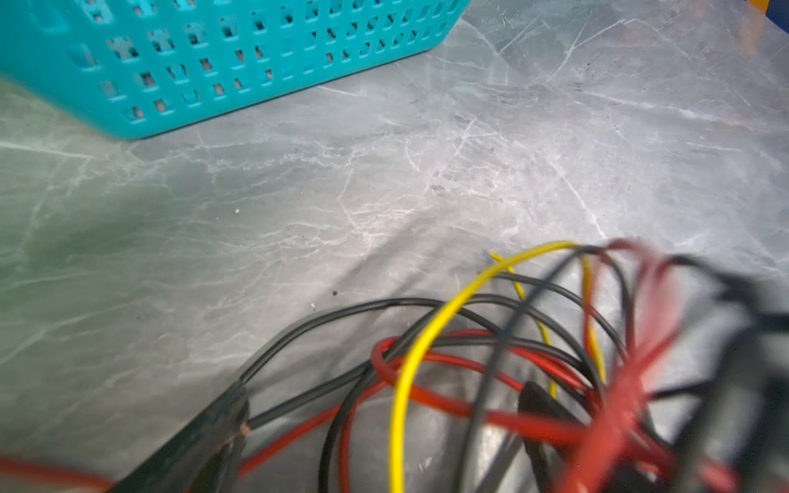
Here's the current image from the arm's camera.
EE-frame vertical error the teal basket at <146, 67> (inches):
up by 3.8
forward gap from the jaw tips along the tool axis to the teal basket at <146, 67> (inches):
1.8
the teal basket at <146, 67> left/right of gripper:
left
